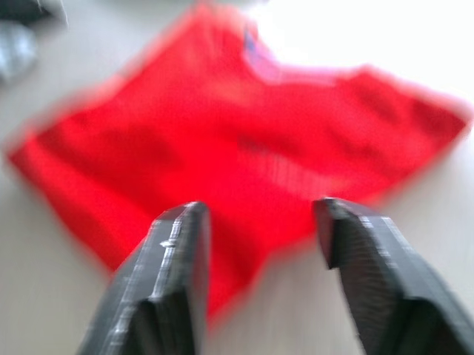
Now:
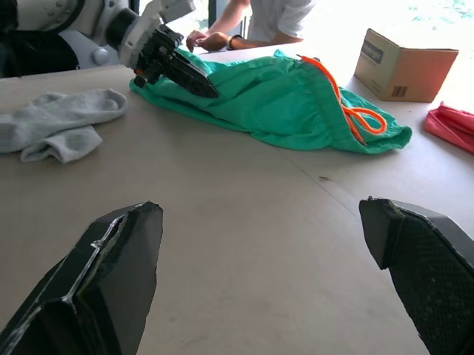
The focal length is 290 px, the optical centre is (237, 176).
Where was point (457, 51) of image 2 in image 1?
out of view
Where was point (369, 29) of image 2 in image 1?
out of view
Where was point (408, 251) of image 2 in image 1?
on the gripper
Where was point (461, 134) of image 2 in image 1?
out of view
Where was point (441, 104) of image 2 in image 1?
out of view
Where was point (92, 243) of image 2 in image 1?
on the gripper
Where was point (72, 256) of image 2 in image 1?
on the gripper
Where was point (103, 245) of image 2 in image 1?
on the gripper
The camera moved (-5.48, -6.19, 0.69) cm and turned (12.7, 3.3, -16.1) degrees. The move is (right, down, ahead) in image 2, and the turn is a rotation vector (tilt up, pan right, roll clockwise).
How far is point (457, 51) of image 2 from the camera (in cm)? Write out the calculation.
Match in image 1: out of view, so can't triangulate
Depth by eye ~ 45.2 cm
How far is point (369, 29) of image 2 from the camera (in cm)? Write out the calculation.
Match in image 1: out of view, so can't triangulate
Depth by eye ~ 53.3 cm
